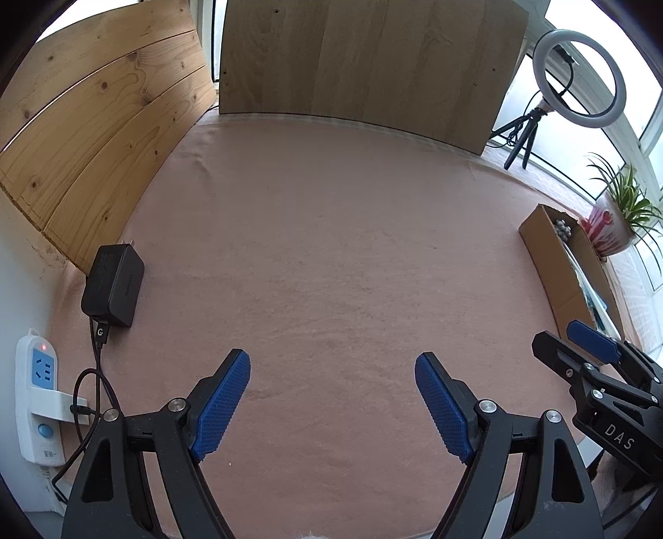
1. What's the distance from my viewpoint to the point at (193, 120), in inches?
13.1 in
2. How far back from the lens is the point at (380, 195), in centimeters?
29.9 cm
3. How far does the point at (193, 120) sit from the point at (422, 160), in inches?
15.8 in
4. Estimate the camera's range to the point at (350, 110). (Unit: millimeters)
387 mm
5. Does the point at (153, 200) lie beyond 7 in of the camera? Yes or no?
yes
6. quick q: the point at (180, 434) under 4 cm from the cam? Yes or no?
no
